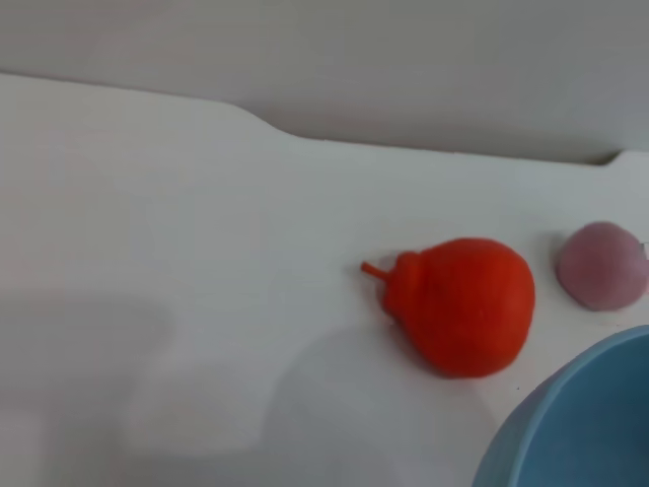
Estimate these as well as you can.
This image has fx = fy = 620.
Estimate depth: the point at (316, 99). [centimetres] 42.4
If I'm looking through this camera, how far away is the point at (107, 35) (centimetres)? 34.0
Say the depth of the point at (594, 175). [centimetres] 54.7
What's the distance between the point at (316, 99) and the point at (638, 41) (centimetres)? 22.9
